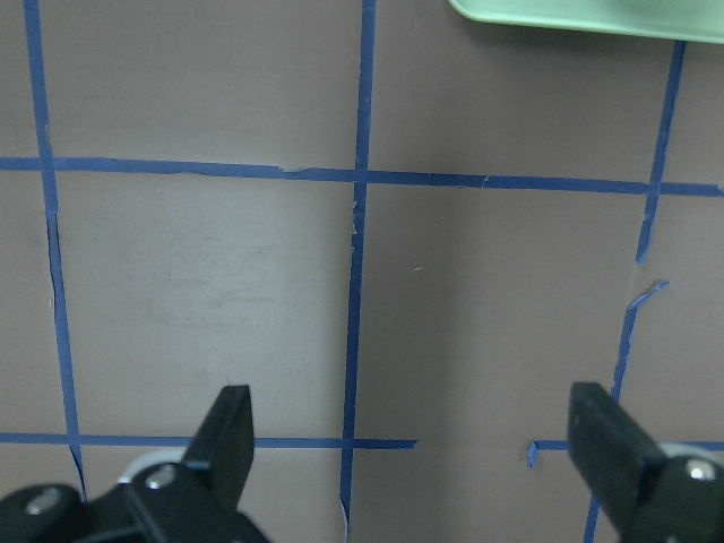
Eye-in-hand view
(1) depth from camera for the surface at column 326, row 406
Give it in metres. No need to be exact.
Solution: About 0.46 m.
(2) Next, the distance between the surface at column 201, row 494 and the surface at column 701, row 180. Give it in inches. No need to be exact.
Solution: About 18 in.
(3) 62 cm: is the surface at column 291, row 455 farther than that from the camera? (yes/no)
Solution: No.
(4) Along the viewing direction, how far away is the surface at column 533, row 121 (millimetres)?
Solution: About 410 mm.
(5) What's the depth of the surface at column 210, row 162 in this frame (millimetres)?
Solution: About 405 mm.
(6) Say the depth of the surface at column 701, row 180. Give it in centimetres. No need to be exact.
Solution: About 43 cm.
